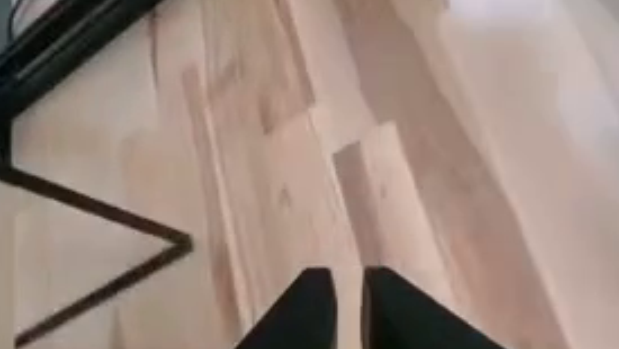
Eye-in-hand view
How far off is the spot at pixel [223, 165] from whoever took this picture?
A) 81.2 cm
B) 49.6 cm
B) 49.6 cm
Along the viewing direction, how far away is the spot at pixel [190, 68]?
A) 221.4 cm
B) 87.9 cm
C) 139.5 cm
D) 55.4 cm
D) 55.4 cm
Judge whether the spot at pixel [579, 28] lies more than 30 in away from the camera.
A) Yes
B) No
B) No
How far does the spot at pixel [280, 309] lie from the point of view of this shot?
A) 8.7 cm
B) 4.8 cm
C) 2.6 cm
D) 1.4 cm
A) 8.7 cm
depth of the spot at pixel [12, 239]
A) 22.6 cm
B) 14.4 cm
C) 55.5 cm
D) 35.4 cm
D) 35.4 cm
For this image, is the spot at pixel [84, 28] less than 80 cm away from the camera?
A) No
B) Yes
B) Yes
